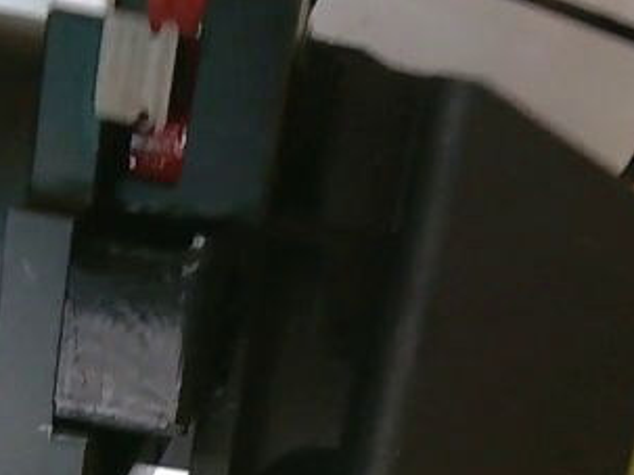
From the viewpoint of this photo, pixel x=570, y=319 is 95 mm away.
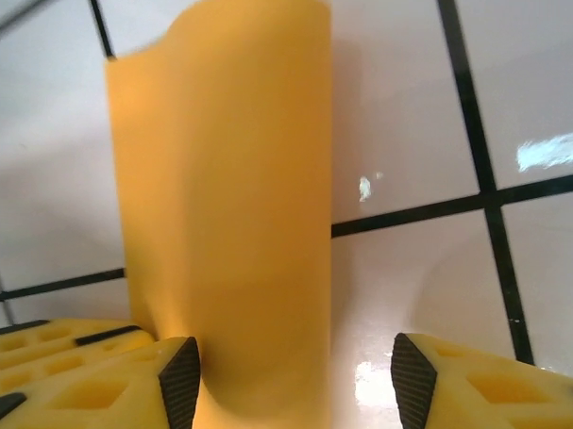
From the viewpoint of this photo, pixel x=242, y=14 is 85 mm away.
